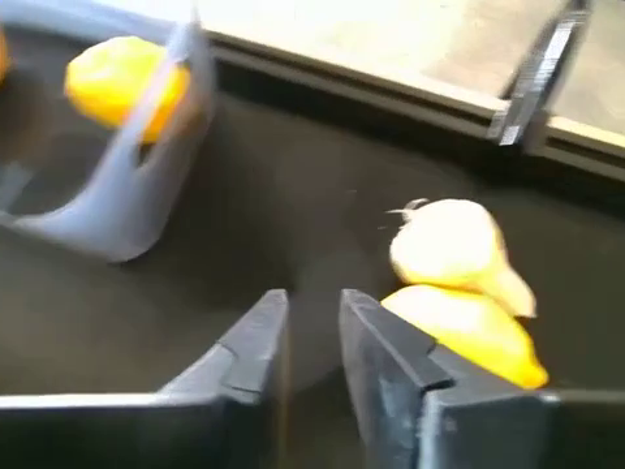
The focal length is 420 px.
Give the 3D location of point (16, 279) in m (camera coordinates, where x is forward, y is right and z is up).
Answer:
(0.221, -0.166, -0.025)

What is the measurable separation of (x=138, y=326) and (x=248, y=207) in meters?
0.087

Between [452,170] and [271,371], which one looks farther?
[452,170]

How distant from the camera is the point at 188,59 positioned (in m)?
0.191

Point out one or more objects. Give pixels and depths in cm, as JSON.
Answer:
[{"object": "garlic bulb", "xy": [449, 241], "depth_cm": 19.5}, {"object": "lemon", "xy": [470, 331], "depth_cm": 18.0}]

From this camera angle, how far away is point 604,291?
22.2 centimetres

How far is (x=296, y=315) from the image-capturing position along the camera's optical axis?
217mm

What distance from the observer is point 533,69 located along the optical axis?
9.08 inches

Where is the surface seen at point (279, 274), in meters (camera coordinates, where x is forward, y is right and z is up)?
(0.224, -0.018, -0.021)

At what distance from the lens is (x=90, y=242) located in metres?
0.182

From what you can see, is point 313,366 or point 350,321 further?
point 313,366

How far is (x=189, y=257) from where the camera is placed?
0.744ft

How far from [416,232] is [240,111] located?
0.438 feet

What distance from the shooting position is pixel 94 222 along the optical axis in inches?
6.69

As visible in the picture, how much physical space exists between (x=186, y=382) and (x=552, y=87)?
23.8 cm

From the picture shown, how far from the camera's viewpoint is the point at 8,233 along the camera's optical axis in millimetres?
230

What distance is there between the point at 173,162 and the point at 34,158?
10.8cm

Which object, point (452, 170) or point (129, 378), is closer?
point (129, 378)
